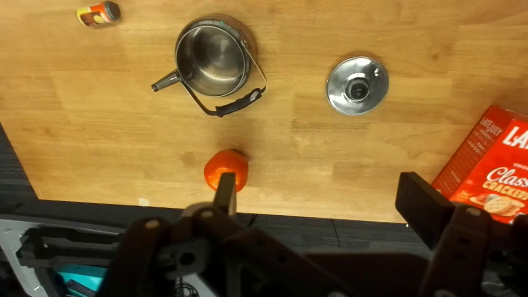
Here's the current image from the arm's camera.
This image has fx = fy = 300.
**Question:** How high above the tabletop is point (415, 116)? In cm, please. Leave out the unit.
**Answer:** 0.0

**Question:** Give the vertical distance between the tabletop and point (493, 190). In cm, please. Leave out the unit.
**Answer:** 8.0

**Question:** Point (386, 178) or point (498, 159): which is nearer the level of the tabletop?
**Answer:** point (386, 178)

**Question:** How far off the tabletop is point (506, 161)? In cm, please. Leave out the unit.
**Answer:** 7.9

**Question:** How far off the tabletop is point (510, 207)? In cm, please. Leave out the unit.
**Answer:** 8.1

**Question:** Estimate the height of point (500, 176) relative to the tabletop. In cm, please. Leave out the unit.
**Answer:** 7.9

